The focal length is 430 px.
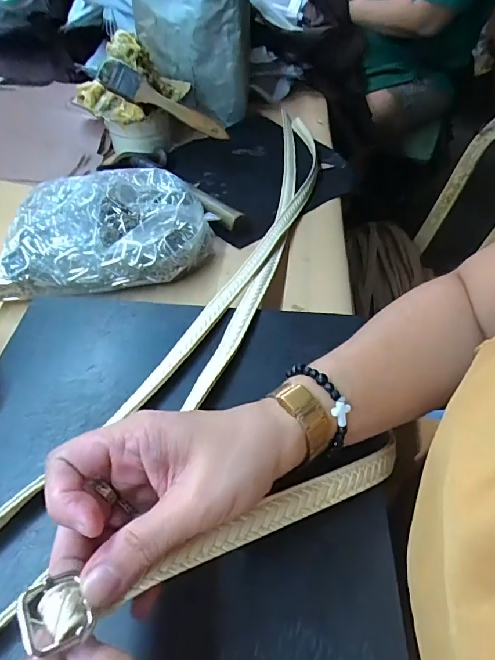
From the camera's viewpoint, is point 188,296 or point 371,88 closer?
point 188,296

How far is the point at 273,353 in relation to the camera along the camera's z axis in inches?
14.27

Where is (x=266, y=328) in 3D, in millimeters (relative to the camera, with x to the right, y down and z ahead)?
(17, -2, 374)

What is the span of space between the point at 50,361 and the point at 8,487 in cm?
10.3

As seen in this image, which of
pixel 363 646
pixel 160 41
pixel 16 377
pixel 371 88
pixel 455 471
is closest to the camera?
pixel 455 471

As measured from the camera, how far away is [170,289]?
441mm

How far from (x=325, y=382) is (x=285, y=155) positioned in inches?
19.05

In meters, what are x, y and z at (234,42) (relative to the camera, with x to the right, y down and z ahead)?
(-0.018, -0.409, 0.588)

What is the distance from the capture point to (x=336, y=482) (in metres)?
0.27

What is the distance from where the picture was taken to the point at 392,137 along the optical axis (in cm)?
110.3

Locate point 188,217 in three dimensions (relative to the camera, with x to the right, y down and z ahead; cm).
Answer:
(-6.1, -11.9, 44.7)

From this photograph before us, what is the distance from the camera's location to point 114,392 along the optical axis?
0.34 metres

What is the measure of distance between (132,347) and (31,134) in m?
0.52

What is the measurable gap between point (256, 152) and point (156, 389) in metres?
0.45

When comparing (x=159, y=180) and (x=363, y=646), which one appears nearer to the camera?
(x=363, y=646)

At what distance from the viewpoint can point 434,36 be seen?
1055 millimetres

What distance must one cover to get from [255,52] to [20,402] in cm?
67.5

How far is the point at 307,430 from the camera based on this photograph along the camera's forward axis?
0.24 metres

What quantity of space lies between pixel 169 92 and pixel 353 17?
2.517ft

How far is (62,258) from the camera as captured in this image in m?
0.40

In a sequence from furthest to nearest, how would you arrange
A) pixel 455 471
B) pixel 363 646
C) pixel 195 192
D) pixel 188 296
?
pixel 195 192 → pixel 188 296 → pixel 363 646 → pixel 455 471

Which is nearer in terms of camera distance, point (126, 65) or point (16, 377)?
point (16, 377)

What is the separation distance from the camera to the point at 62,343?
0.37m
